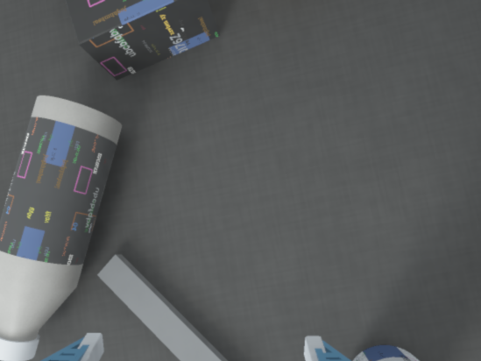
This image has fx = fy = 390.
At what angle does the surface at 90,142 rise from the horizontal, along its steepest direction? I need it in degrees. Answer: 56 deg.
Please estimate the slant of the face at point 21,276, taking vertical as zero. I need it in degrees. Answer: 69 deg.
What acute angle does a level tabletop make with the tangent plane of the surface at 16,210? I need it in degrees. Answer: 10 deg.
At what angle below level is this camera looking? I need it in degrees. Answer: 77 deg.
